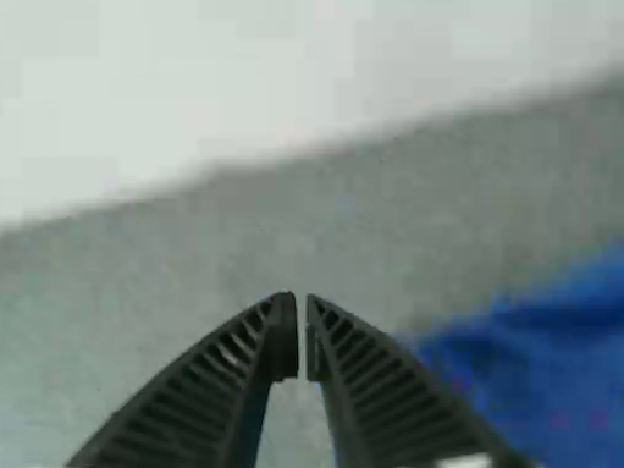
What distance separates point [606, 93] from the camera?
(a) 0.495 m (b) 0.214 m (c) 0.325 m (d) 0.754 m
a
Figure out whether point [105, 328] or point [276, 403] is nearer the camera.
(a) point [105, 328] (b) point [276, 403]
b
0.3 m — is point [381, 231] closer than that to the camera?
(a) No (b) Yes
a
